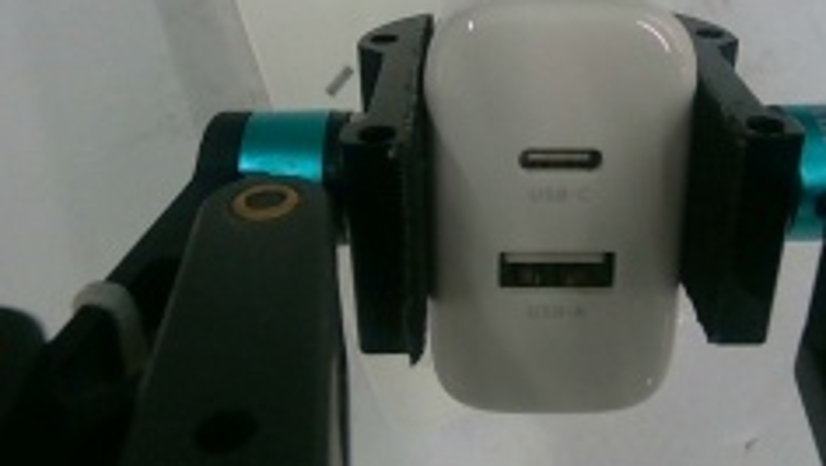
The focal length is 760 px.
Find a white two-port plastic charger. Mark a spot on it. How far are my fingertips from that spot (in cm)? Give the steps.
Where the fingertips would meet: pixel (538, 180), depth ≈ 11.2 cm
White two-port plastic charger: pixel (544, 176), depth ≈ 9.5 cm
Ahead = object depth - fingertip depth = 9.5 - 11.2 = -1.7 cm
Right of the fingertips ≈ -0.1 cm
Down from the fingertips ≈ -0.2 cm
Total distance = √(ahead² + right² + down²) = √((-1.7)² + (-0.1)² + (-0.2)²) = 1.7 cm
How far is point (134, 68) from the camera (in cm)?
19.8
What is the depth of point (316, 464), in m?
0.048
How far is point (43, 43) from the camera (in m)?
0.199
